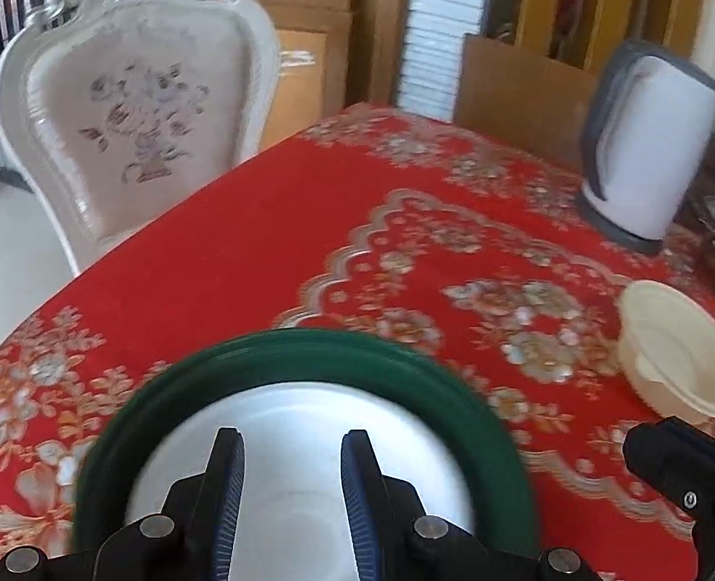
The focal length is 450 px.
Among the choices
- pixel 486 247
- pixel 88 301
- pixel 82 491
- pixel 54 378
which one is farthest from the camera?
pixel 486 247

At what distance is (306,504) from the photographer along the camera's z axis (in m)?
0.179

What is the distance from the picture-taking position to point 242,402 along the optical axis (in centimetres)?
18.7

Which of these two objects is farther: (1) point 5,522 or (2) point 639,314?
(2) point 639,314

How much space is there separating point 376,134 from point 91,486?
574mm

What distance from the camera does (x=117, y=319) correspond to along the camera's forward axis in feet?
0.954

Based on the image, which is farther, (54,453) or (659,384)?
(659,384)

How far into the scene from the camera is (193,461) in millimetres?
167

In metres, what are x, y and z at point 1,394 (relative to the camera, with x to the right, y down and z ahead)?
(-0.232, 0.064, 0.221)

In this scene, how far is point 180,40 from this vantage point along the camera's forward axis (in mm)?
614

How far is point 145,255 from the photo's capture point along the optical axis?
34.8cm

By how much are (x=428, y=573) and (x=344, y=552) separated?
0.116m

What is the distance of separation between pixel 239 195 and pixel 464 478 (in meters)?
0.361

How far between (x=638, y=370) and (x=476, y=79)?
89.5 centimetres

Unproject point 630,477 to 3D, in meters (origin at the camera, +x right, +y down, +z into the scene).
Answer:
(0.194, 0.119, 0.250)

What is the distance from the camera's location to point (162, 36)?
59.2 centimetres

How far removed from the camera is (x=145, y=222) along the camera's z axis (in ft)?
2.422
